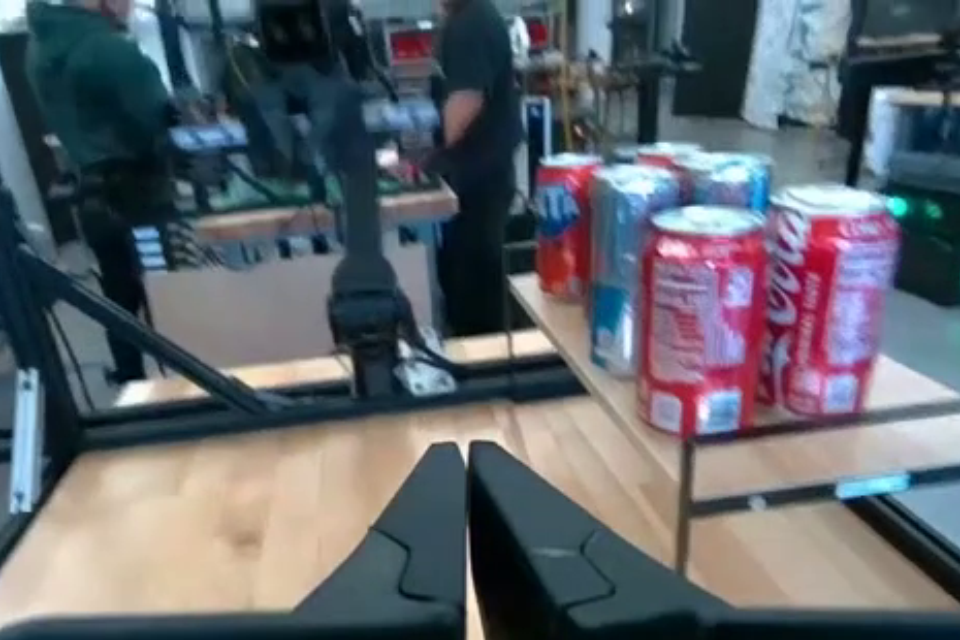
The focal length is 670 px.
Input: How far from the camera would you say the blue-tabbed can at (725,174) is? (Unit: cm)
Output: It's about 41.5 cm away.
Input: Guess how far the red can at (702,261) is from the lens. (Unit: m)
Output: It's roughly 0.330 m from the lens.
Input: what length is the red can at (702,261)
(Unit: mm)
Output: Somewhere around 122 mm.
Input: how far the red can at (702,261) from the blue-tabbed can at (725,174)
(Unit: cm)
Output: Estimated: 12.1 cm.
